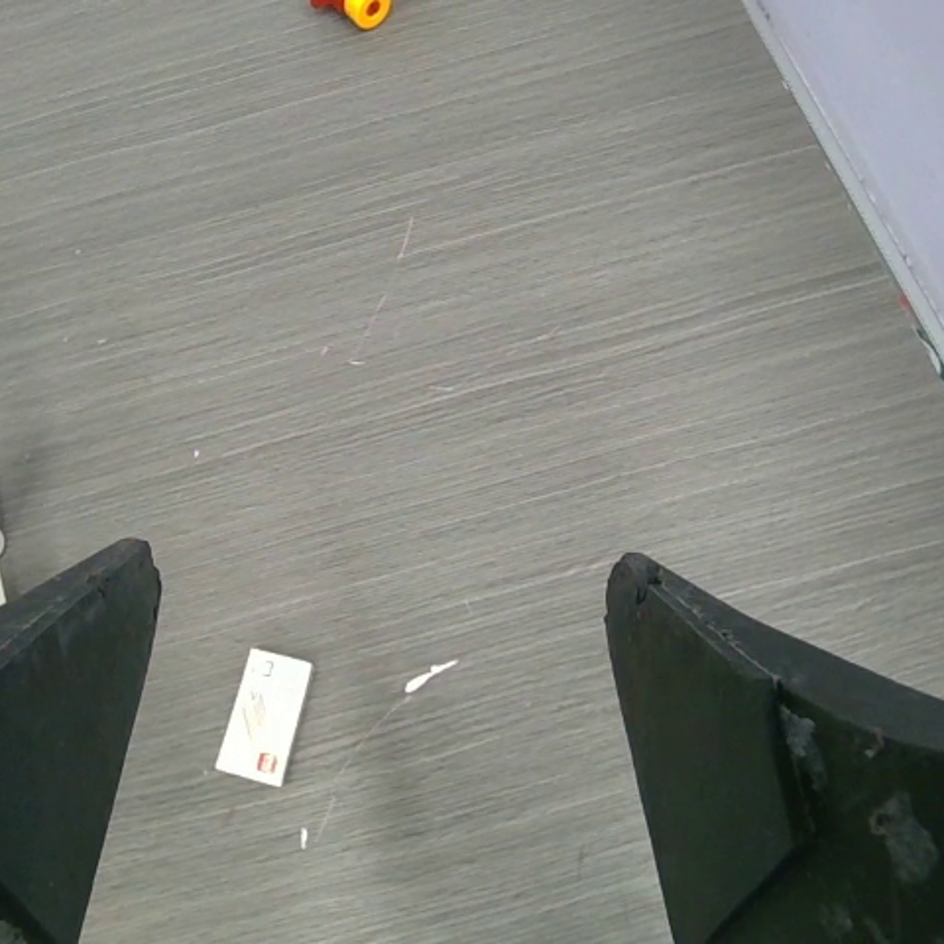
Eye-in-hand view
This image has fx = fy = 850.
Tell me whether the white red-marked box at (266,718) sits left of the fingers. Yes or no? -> Yes.
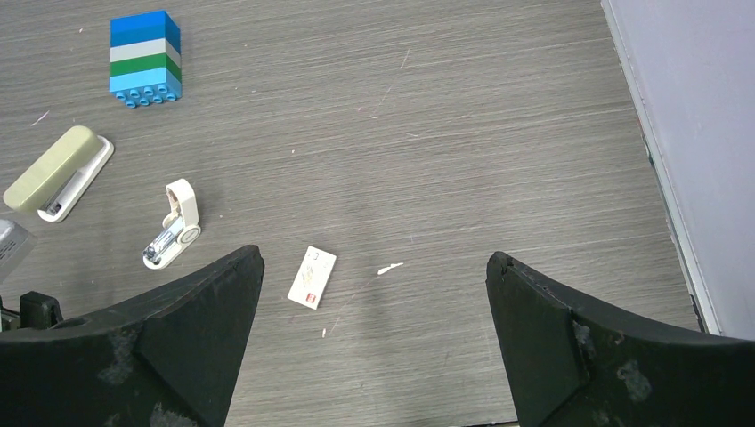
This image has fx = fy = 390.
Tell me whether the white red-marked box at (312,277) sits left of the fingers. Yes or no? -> Yes.
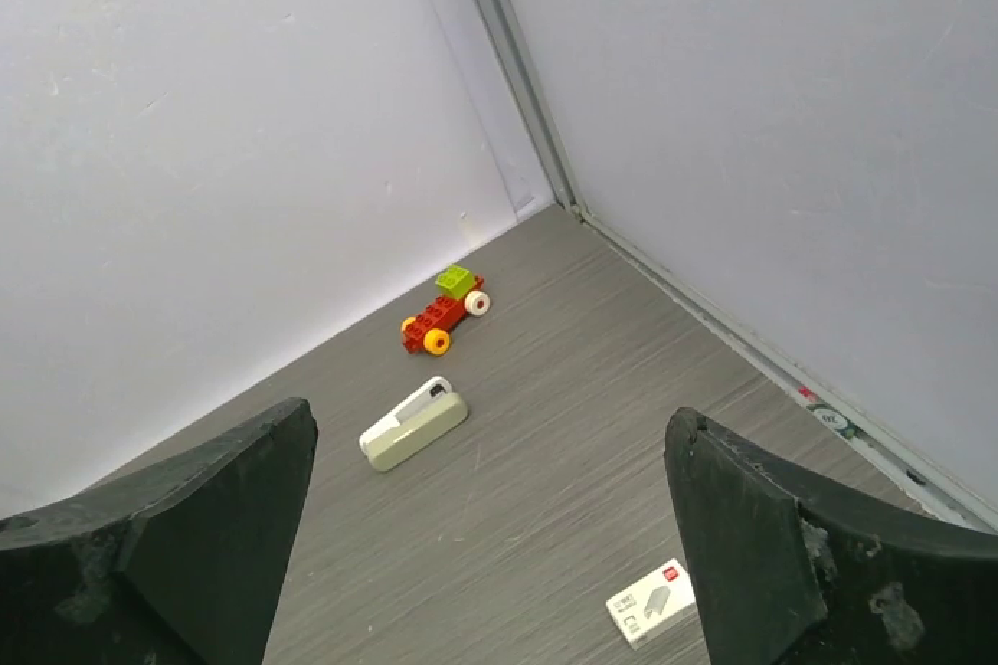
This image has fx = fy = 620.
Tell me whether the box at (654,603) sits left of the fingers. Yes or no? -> No.
